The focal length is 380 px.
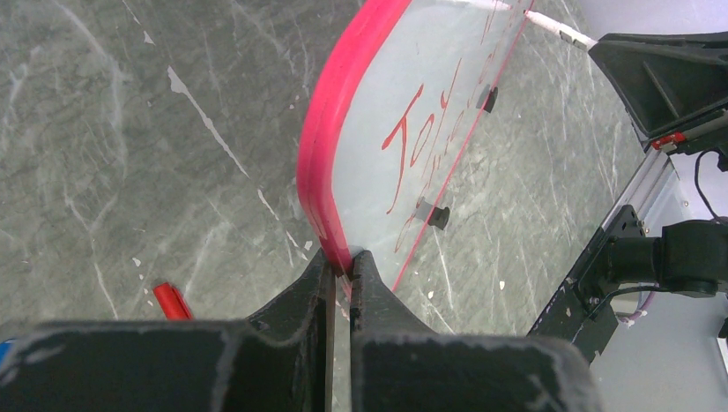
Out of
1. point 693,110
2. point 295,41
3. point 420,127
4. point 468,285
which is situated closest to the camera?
point 420,127

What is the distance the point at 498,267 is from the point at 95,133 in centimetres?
40.5

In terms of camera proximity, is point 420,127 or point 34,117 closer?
point 420,127

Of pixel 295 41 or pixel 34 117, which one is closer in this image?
pixel 34 117

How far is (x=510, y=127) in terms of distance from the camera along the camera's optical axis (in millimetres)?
479

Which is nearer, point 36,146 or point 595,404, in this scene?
point 595,404

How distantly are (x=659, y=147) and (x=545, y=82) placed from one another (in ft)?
0.891

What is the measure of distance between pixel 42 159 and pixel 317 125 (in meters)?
0.254

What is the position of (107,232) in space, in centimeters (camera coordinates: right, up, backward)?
(-17.4, -1.8, -25.5)

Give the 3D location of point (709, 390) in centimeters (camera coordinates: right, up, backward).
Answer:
(62.9, -33.5, -68.3)

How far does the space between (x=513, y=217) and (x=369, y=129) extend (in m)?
0.403

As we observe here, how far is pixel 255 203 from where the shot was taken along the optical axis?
0.308 m

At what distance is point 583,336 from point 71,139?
0.591 meters

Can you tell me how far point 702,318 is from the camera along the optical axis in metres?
0.697

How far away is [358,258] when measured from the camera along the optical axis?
127 millimetres

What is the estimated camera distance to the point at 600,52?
0.949 feet

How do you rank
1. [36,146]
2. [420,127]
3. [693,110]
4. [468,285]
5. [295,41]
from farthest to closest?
[468,285] > [295,41] > [693,110] > [36,146] > [420,127]

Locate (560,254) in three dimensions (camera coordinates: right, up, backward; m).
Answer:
(0.260, -0.064, -0.502)

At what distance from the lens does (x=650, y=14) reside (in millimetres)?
589

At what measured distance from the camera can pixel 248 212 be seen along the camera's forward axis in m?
0.304

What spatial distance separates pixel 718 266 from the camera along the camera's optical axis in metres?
0.419

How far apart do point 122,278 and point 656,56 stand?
15.92 inches

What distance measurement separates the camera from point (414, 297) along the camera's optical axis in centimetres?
37.6
